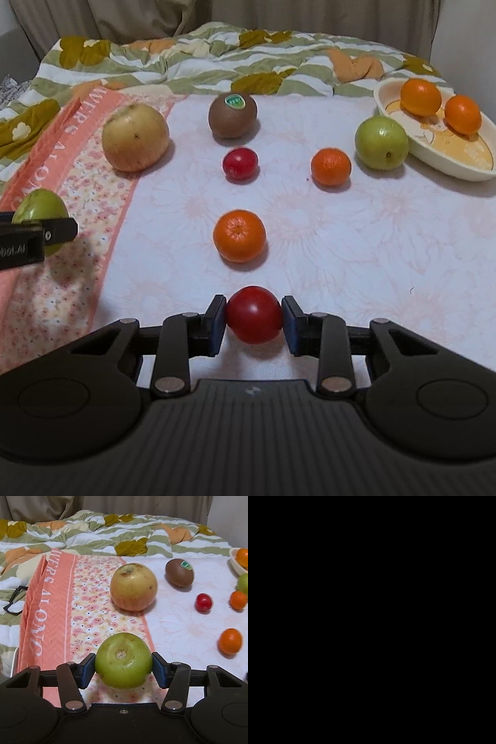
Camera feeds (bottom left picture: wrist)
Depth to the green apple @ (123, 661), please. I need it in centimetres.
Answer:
12.4 cm.
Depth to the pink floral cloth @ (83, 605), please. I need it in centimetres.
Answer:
26.1 cm.
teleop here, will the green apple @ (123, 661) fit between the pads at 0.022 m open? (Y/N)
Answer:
N
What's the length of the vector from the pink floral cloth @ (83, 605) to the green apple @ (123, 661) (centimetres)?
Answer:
Close to 16.0 cm.
